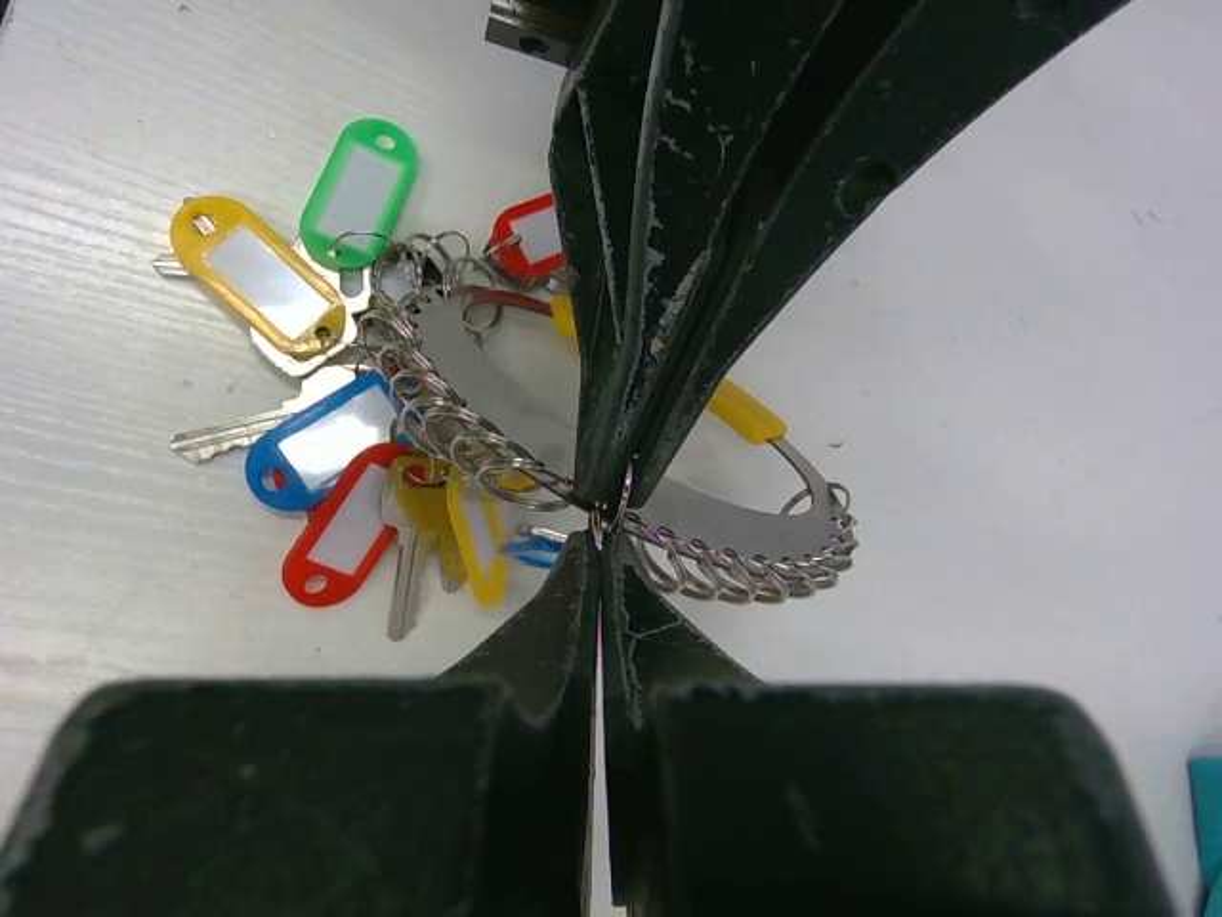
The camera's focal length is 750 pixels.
Input: How wide is the yellow tag at [226, 247], so I know how far to open the claw?
A: 1.8 in B: 0.9 in
Output: B: 0.9 in
Input: what's the real distance the red tag at [346, 535] to the blue tag at [294, 463]
Output: 0.9 in
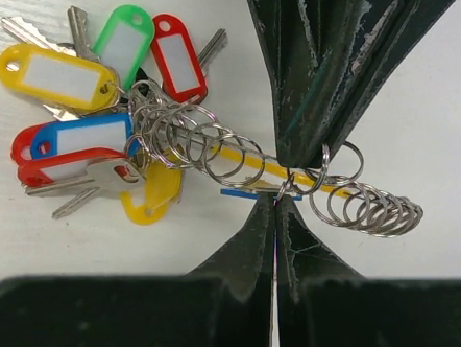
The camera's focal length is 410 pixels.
Input: what's the real distance the green-tagged key at [122, 44] to the yellow tag at [53, 76]
A: 2.4 in B: 1.4 in
Output: B: 1.4 in
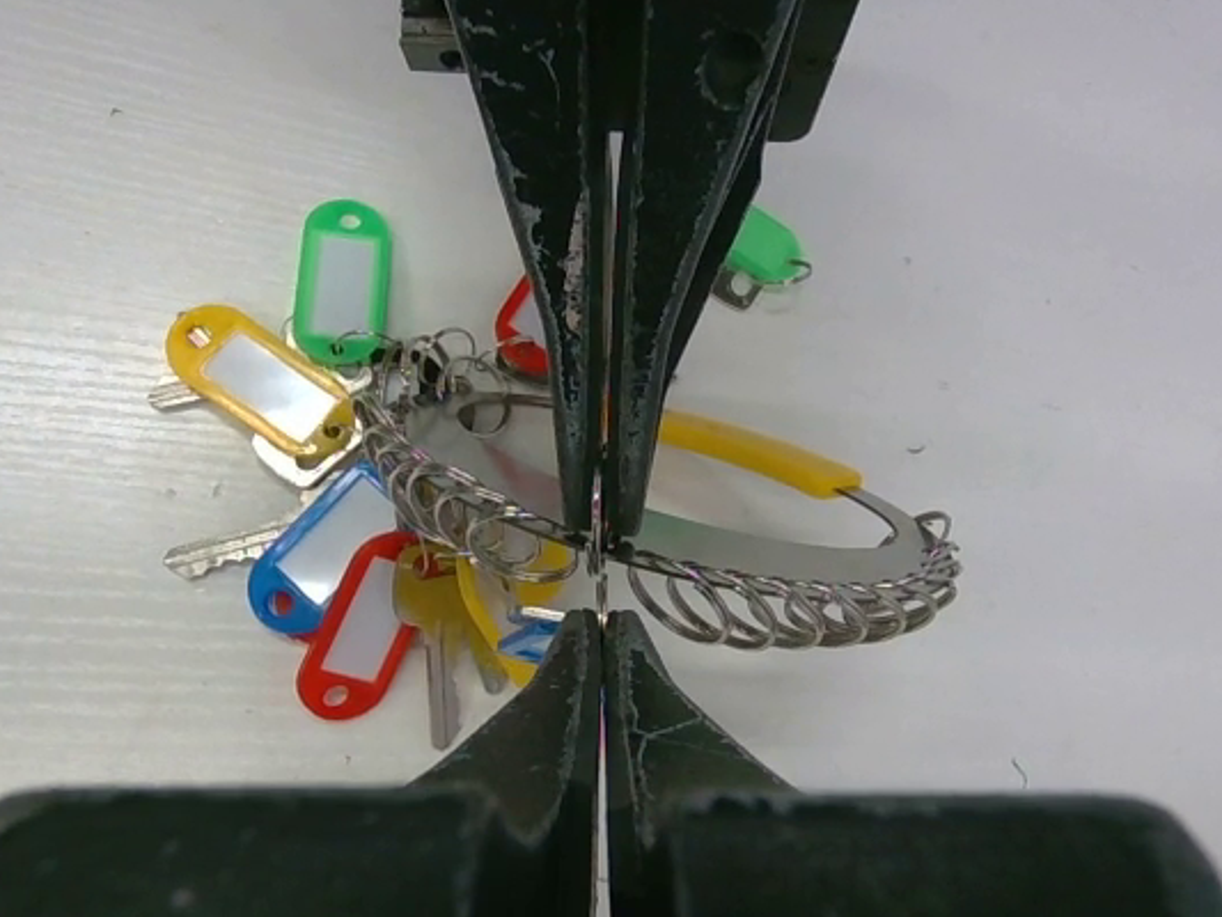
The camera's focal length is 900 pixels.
Input: what's the real distance the red tag at [358, 643] to the blue tag at [299, 574]
Output: 0.8 in
